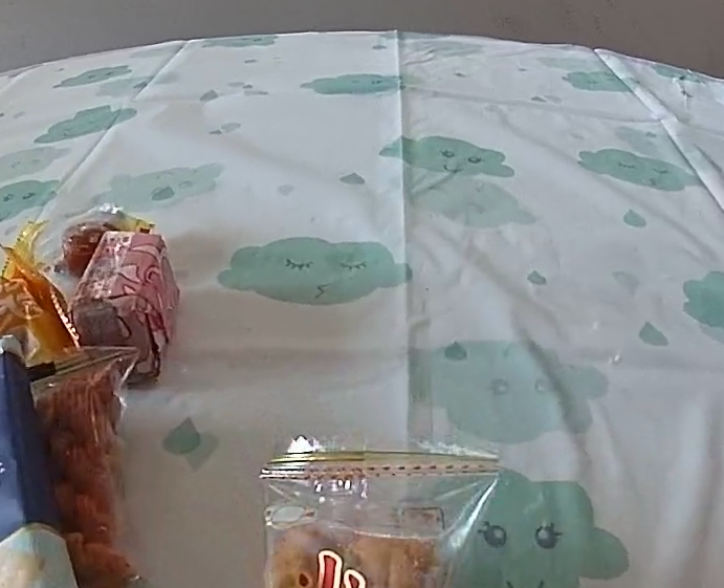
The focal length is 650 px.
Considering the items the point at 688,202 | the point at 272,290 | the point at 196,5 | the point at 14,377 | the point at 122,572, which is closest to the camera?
the point at 122,572

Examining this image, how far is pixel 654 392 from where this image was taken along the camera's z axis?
0.666 feet

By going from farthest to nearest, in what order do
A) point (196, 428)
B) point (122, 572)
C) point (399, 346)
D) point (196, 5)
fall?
point (196, 5), point (399, 346), point (196, 428), point (122, 572)

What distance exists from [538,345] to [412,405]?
5.4cm

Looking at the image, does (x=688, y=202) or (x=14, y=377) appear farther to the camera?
(x=688, y=202)

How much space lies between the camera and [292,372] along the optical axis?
0.21 metres

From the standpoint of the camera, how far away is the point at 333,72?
43.9cm

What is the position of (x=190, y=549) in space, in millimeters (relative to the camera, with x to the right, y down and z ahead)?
(-46, 67, 157)

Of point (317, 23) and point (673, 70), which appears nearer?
point (673, 70)

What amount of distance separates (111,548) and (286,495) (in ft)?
0.17

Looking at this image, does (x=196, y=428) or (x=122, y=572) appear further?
(x=196, y=428)

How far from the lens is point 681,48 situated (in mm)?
1066

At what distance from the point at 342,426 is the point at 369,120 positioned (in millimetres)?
229

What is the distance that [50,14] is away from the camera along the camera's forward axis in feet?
3.65

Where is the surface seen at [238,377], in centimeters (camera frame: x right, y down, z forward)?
(-4.0, 2.7, 20.7)

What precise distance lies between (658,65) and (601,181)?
0.29m

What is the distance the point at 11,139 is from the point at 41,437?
0.33 metres

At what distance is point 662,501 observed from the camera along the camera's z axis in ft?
0.55

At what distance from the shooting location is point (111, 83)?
1.520ft

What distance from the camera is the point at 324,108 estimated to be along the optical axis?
1.264 feet

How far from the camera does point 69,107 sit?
0.43m

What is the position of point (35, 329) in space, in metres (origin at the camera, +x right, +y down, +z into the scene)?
(-0.108, 0.007, 0.195)

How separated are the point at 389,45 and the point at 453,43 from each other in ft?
0.17
